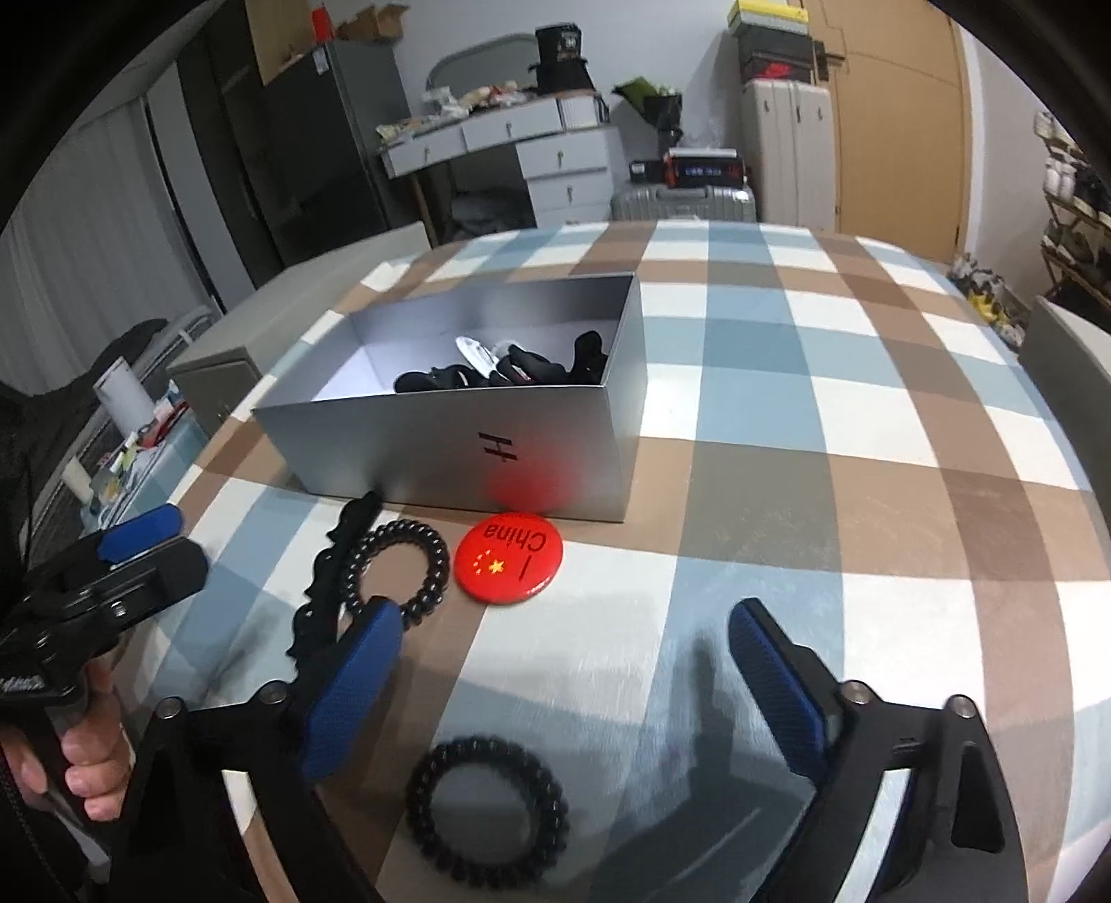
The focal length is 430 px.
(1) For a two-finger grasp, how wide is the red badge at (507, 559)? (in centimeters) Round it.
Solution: about 4 centimeters
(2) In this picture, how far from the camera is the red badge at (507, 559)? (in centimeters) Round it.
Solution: about 16 centimeters
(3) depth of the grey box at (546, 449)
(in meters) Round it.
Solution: about 0.14 meters
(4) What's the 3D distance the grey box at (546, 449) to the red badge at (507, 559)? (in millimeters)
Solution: about 44 millimeters
